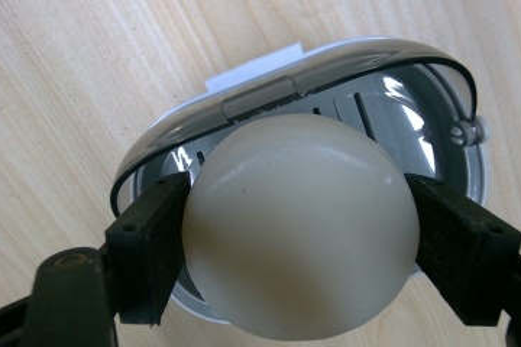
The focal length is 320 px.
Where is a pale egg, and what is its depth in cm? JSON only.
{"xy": [298, 232], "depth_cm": 7.4}
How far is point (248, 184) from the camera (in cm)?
7.1
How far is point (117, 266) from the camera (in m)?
0.066
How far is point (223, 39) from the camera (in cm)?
13.9
